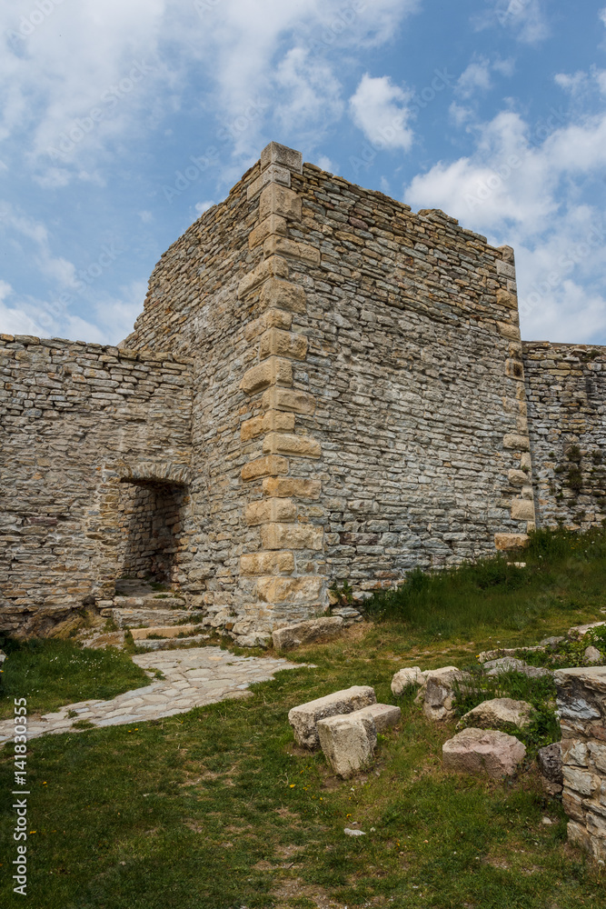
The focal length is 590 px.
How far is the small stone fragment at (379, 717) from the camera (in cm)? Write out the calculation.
Edge pixels: (360, 711), (400, 711)
True span ~ 26.0 cm
Span in pixels = 400 - 360 = 40 px
Distance = focal length * true span / span in pixels = 590 * 26.0 / 40 = 383.5 cm
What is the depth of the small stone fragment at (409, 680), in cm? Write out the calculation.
Edge pixels: (390, 688), (425, 672)
True span ~ 27.9 cm
Span in pixels = sqrt((425 - 390)**2 + (688 - 672)**2) = 38 px
Distance = focal length * true span / span in pixels = 590 * 27.9 / 38 = 433.2 cm
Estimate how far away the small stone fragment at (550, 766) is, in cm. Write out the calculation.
Edge pixels: (552, 743), (556, 797)
True span ~ 26.1 cm
Span in pixels = sqrt((556 - 552)**2 + (797 - 743)**2) = 54 px
Distance = focal length * true span / span in pixels = 590 * 26.1 / 54 = 285.2 cm
